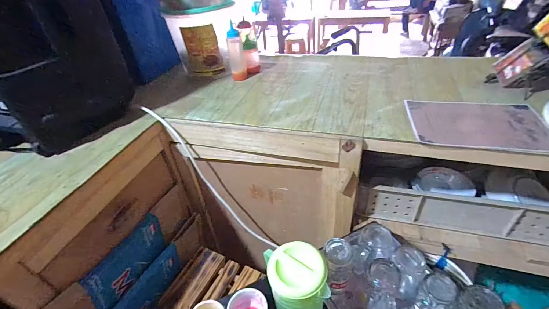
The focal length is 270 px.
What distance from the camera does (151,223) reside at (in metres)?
0.789

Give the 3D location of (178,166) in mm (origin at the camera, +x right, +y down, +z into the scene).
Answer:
(-327, 42, 920)

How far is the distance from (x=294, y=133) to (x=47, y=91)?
0.628m

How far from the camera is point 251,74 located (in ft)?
3.386

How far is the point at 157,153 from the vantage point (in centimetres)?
83.3

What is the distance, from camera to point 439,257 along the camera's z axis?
2.666ft

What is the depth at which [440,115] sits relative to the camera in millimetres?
717

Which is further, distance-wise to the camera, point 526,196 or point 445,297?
point 526,196

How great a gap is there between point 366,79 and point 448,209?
1.542ft

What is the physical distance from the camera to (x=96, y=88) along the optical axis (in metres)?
0.781

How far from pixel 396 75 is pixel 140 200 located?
913mm

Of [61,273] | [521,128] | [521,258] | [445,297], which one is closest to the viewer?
[445,297]

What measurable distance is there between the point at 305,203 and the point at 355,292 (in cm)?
29.3

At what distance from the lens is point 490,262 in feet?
2.437

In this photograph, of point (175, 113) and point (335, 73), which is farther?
point (335, 73)

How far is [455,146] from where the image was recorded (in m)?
0.605

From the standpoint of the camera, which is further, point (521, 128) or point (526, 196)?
point (526, 196)

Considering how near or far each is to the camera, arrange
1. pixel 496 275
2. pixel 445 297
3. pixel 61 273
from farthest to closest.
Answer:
pixel 496 275 > pixel 61 273 > pixel 445 297

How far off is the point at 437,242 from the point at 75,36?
1141 millimetres

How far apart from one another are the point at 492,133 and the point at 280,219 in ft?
2.119

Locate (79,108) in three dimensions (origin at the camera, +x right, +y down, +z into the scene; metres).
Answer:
(-0.543, -0.127, 0.754)

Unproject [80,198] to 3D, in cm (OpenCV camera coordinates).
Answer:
(-43.5, 9.9, 60.7)

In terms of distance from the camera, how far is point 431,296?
0.526 metres
